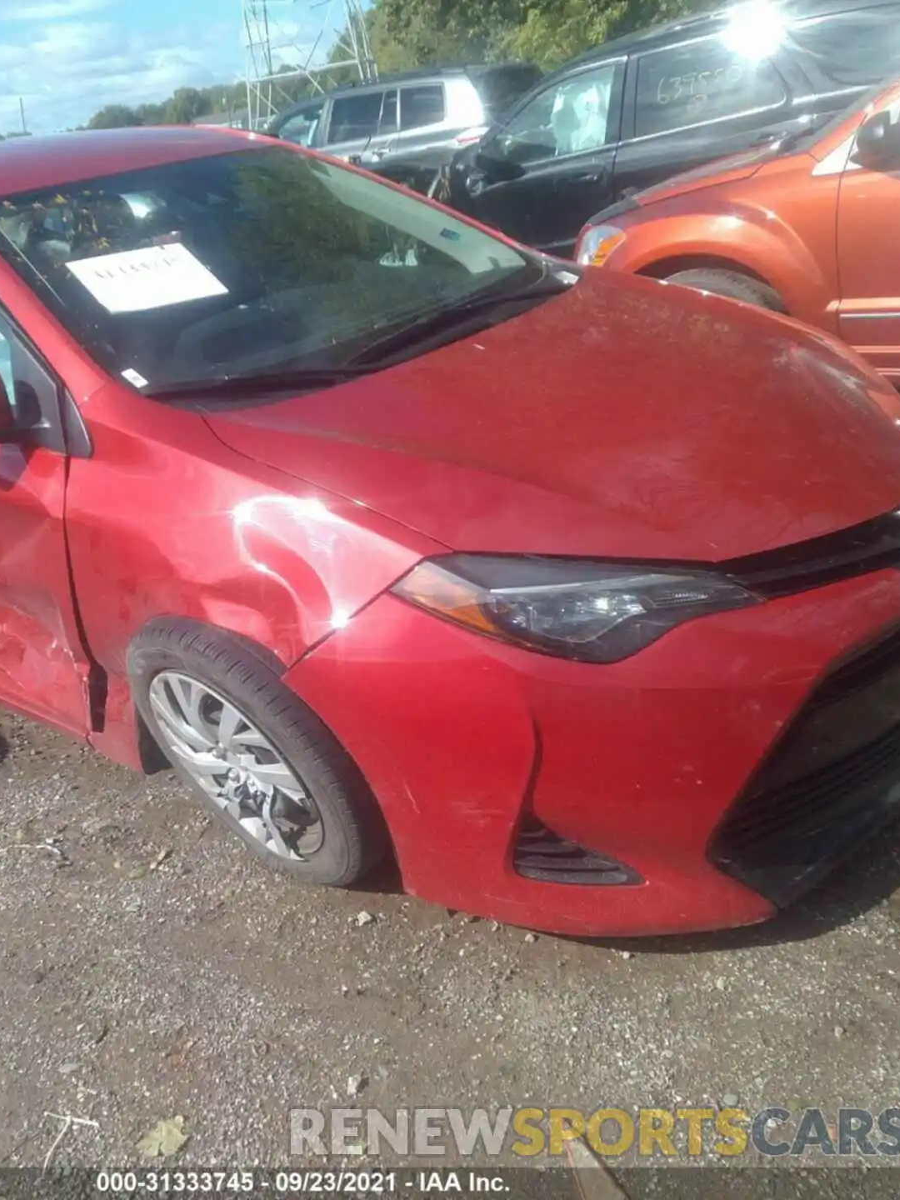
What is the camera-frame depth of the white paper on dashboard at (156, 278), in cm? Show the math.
Opposite edges: (66, 265), (227, 293)
Physical span across the line of sight ~ 39.7 cm
Apparent span = sqrt((227 - 66)**2 + (293 - 265)**2) = 163 px
Focal length ~ 1200 px
Distance = focal length * physical span / apparent span = 1200 * 39.7 / 163 = 292.3 cm
